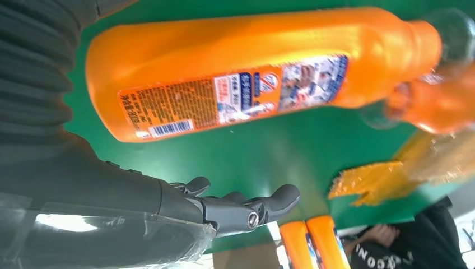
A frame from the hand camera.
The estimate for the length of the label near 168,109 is 164 mm.
